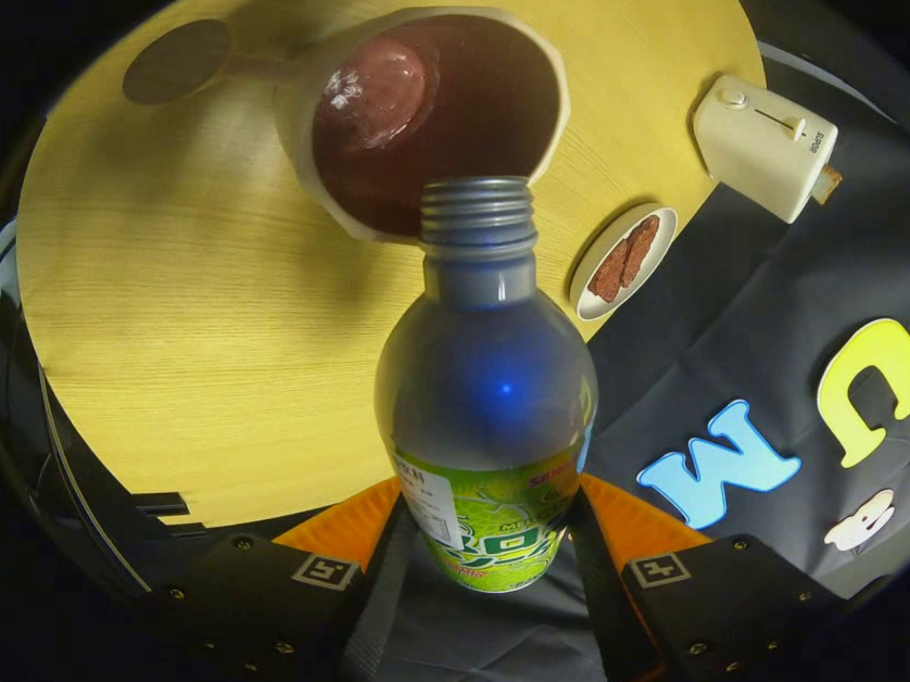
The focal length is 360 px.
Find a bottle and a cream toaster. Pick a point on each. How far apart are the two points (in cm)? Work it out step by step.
Bottle: pixel (487, 409), depth ≈ 7.7 cm
Cream toaster: pixel (763, 147), depth ≈ 24.7 cm
Offset across the image ≈ 38.9 cm
Depth offset = 24.7 - 7.7 = 17.0 cm
Straight-line distance = √(offset across the image² + depth offset²) = √(38.9² + 17.0²) = 42.5 cm
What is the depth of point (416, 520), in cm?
11.7
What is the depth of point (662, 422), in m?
0.676
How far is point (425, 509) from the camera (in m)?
0.099
